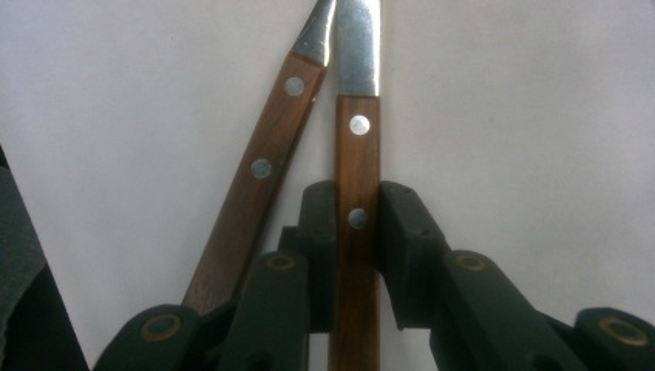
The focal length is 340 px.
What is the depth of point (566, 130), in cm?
11.5
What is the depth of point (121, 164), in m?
0.109
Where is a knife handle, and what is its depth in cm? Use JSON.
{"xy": [221, 269], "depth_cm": 8.8}
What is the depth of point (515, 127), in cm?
11.5
